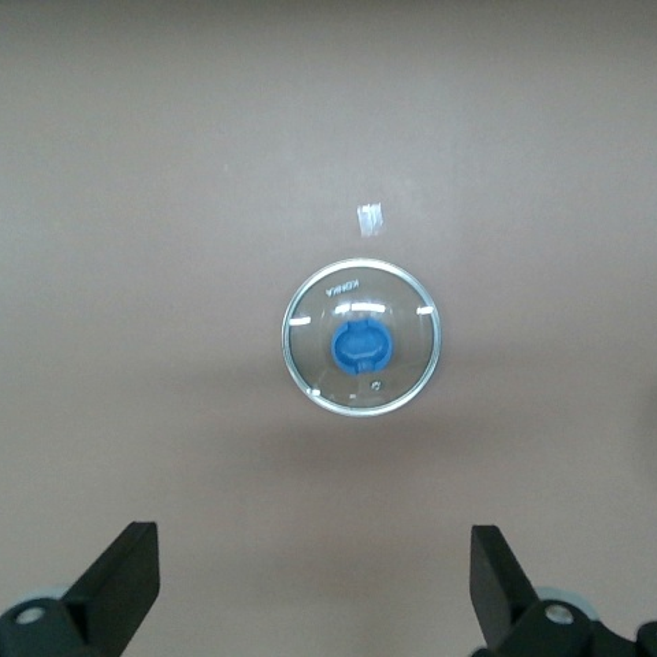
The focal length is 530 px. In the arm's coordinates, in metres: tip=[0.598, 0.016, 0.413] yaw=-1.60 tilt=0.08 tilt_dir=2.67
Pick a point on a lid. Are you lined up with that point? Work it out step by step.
Lid: pixel (360, 338)
Going straight down, the gripper lands at: (353, 334)
Error right in the image ≈ 0.007 m
Error up in the image ≈ -0.005 m
Image right, in the arm's axes = (cos(yaw), sin(yaw)) = (cos(-1.60), sin(-1.60)) = (-0.029, -1.000)
Image up, in the arm's axes = (-sin(yaw), cos(yaw)) = (1.000, -0.029)
Move = error right × image right + error up × image up = 0.007 × (-0.029, -1.000) + (-0.005) × (1.000, -0.029) = (-0.005, -0.007) m
New position = tip + move = (0.598, 0.016) + (-0.005, -0.007) = (0.593, 0.009) m
Distance to move = √((-0.005)² + (-0.007)²) = 0.009 m
Lined up (within 0.02 m)? 0.009 < 0.02, so yes
